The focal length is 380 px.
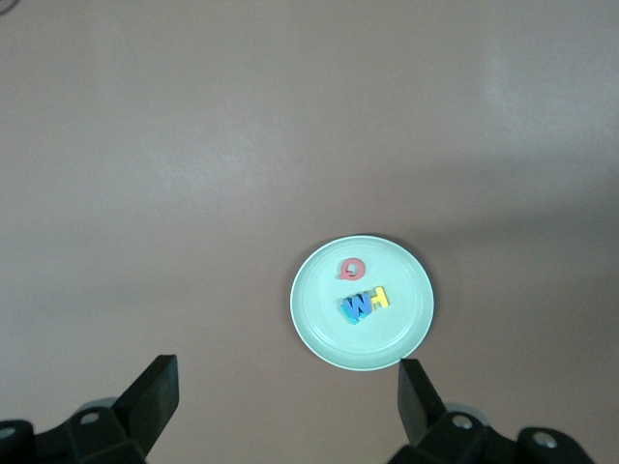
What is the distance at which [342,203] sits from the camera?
0.526 m

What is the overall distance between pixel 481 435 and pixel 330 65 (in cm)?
48.5

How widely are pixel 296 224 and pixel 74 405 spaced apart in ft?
1.603

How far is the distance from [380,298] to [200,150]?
13.01 inches

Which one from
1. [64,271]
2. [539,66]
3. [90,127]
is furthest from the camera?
[64,271]

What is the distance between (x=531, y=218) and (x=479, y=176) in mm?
93

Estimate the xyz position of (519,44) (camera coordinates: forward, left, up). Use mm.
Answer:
(472, -263, 243)

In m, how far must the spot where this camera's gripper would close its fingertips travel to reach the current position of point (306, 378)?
0.443

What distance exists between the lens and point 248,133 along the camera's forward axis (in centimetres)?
52.0

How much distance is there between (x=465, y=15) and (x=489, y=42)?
0.045 m

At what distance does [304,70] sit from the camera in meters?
0.499

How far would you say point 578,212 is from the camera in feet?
1.647

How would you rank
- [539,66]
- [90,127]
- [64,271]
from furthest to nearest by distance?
[64,271]
[90,127]
[539,66]

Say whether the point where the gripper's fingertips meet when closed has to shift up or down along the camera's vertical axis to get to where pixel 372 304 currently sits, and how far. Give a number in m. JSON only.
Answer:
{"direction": "down", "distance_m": 0.036}

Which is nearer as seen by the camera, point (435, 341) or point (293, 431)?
point (435, 341)

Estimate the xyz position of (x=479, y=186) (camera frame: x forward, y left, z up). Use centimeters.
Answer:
(50.7, -22.6, 6.8)

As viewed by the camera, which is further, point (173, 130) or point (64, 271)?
point (64, 271)

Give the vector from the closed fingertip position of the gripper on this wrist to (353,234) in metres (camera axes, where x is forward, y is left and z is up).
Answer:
(0.369, -0.068, 0.065)

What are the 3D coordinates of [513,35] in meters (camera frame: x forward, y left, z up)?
(0.471, -0.254, 0.255)

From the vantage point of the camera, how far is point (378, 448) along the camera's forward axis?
0.589m

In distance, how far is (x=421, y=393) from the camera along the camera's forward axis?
0.121 m

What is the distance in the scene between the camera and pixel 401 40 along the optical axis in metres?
0.483

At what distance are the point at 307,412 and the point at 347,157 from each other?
39.7cm

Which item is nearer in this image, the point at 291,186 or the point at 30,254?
the point at 291,186

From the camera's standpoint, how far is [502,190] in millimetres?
505

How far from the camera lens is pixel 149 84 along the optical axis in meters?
0.520

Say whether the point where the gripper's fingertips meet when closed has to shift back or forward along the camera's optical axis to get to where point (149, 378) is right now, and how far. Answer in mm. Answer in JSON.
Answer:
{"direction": "back", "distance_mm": 36}
